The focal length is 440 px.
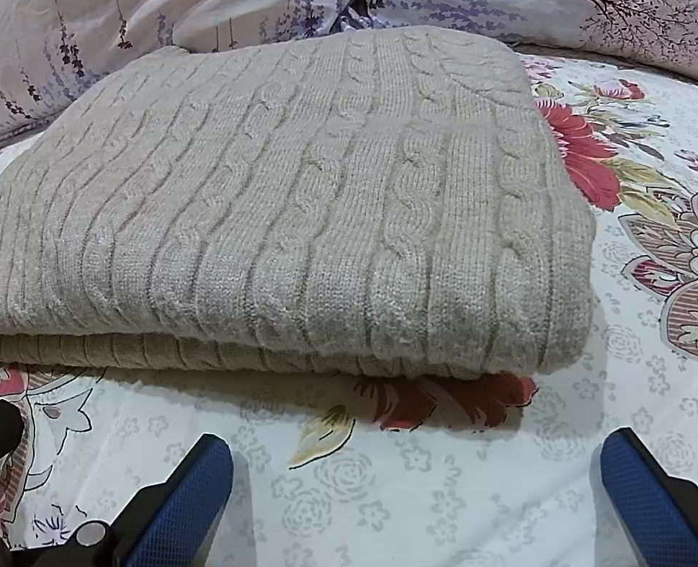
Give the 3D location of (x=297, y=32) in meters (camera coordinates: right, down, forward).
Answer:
(-0.046, -0.193, 0.303)

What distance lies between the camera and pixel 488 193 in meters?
0.107

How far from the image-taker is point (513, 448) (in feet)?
0.352

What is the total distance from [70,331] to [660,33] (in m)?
0.415

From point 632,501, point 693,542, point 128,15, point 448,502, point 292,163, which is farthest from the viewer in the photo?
point 128,15

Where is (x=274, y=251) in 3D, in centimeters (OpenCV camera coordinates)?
(-1.8, -0.8, 10.5)

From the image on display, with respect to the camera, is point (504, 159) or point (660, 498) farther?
point (504, 159)

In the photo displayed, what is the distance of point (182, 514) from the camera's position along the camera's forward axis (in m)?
0.082

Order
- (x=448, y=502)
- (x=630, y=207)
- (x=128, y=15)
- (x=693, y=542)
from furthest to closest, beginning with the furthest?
1. (x=128, y=15)
2. (x=630, y=207)
3. (x=448, y=502)
4. (x=693, y=542)

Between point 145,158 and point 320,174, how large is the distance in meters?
0.068

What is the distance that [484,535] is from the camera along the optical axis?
9.3 cm

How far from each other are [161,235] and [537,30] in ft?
1.049

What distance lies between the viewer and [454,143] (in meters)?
0.126

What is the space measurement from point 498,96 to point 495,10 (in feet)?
0.640

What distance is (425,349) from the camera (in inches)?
3.80

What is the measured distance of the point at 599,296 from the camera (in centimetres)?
13.6

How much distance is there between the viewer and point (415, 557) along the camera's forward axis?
92 millimetres

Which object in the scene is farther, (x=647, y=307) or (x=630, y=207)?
(x=630, y=207)

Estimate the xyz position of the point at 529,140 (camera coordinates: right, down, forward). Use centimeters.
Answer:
(5.4, -4.5, 12.3)

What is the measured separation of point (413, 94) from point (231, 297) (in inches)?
4.07

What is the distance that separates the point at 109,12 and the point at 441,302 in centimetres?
36.3

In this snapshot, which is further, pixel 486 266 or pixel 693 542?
pixel 486 266

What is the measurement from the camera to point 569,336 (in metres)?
0.086
